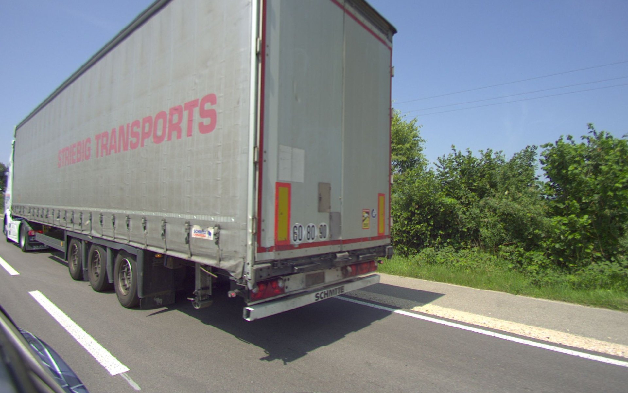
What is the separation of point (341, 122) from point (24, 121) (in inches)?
492

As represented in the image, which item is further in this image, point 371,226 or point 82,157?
point 82,157

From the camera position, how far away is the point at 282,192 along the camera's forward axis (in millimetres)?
2472

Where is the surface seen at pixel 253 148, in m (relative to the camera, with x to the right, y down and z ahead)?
(-0.45, -0.37, 2.68)

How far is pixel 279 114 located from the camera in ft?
8.18

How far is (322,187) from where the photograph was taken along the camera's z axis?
7.35ft

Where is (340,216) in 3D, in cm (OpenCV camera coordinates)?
(20, 14, 215)

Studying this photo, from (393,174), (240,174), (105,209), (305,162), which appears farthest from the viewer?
(105,209)

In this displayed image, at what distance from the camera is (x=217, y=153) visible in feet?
9.97

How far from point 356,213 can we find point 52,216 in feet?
26.2

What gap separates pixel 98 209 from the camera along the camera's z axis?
5327 mm

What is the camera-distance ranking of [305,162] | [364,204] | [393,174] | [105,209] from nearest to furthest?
[393,174]
[364,204]
[305,162]
[105,209]

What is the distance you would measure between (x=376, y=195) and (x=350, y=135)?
0.44 meters

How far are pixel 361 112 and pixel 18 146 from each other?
1338cm

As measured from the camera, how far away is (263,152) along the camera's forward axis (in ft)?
8.51

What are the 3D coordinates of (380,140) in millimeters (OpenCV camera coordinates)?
(438, -331, 2006)

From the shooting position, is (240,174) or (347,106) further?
(240,174)

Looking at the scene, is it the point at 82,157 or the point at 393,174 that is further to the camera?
the point at 82,157

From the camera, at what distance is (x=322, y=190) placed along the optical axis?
7.49 feet

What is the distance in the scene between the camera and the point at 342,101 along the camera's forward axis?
218 cm

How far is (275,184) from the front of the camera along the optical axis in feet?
8.60

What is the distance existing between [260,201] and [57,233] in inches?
331

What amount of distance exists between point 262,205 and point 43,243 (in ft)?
29.6
